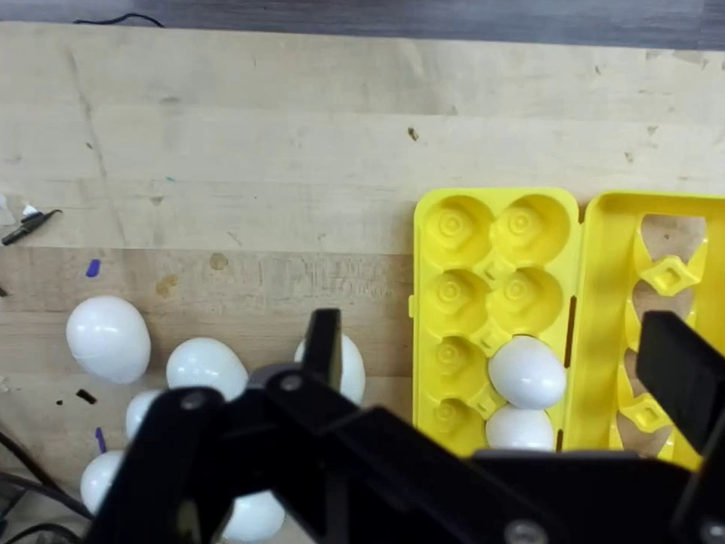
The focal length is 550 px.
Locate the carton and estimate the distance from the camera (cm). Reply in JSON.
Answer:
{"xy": [604, 288], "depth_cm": 37.9}

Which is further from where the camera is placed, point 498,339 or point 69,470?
point 69,470

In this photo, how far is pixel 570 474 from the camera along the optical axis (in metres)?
0.091

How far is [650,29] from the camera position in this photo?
122.5 cm

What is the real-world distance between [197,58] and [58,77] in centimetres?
8.5

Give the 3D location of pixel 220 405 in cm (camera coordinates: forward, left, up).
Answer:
(10.9, 2.7, -2.6)

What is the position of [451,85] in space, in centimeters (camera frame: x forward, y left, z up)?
(34.6, -5.6, 11.7)

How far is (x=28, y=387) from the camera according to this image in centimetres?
40.7

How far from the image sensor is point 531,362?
0.349 meters

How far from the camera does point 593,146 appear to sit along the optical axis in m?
0.356

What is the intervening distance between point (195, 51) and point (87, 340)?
189 mm

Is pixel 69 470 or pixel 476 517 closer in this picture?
pixel 476 517

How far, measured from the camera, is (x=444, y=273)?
0.375 m

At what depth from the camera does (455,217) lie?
1.198 feet

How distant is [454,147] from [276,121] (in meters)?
0.114

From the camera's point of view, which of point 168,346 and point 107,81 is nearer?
point 107,81

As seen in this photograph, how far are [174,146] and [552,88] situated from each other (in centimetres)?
24.2

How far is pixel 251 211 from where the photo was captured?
1.210ft
